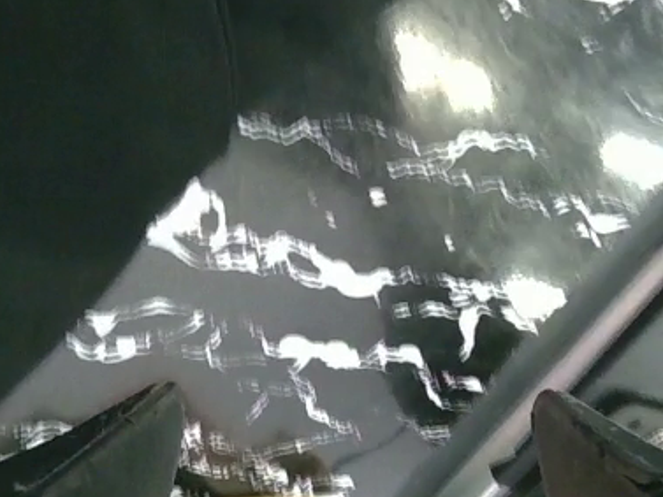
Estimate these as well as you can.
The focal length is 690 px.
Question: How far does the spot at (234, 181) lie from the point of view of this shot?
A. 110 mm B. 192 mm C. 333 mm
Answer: B.

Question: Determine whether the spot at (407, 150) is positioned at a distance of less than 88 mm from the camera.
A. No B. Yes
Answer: A.

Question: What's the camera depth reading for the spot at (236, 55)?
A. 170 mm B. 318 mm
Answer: A.

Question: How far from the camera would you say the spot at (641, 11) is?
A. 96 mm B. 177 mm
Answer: B.

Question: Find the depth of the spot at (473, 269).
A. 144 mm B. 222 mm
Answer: B.

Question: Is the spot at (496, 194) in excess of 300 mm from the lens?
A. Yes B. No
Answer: B.

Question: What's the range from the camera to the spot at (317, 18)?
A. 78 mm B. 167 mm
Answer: B.

